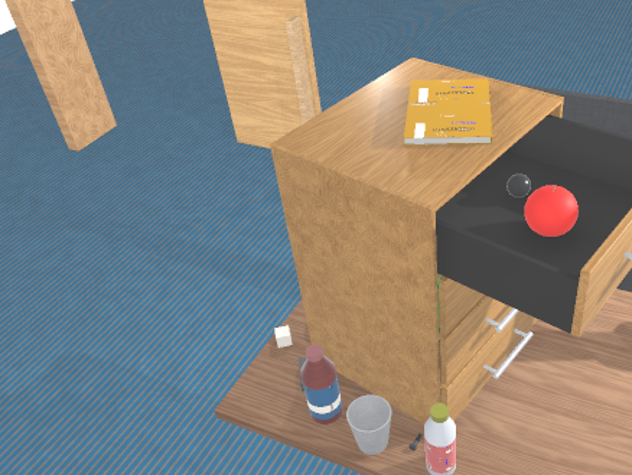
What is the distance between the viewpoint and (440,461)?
1.101m

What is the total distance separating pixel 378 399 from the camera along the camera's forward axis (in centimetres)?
118.5

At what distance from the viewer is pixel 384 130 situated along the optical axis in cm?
107.4

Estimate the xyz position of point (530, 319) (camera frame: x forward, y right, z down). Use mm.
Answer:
(1332, 443, 170)

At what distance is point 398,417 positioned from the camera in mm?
1244

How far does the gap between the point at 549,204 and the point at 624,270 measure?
0.144 meters

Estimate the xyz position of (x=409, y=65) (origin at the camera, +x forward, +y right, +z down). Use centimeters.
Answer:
(125.3, 17.8, -32.5)

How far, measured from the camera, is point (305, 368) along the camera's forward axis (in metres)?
1.195

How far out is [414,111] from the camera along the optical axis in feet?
3.556

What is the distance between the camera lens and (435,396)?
1.143 metres

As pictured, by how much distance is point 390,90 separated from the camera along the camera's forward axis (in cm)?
118.3

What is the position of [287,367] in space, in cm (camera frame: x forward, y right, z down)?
(138.4, -5.5, 26.8)

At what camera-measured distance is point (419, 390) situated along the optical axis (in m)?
1.170
